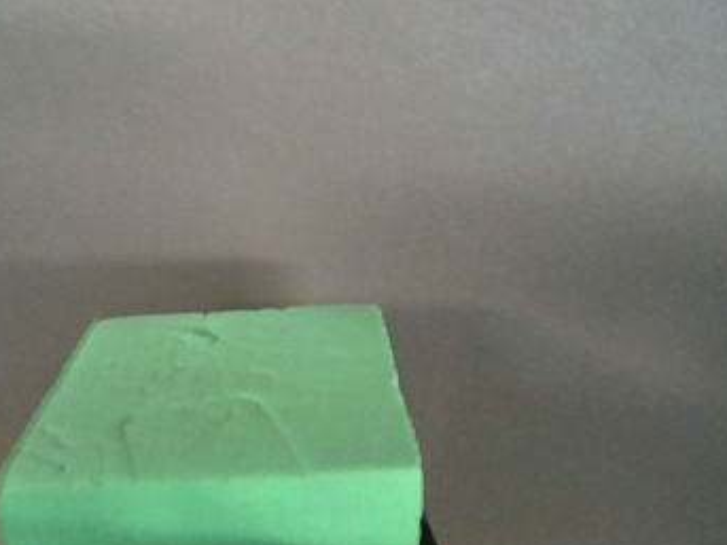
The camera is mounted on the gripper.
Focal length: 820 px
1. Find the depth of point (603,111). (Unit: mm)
207 millimeters
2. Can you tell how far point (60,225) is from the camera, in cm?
20.5 centimeters
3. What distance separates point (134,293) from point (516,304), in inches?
3.9 inches
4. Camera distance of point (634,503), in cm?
23.9 centimeters
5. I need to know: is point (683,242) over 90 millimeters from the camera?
Yes
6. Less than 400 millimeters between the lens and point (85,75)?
Yes
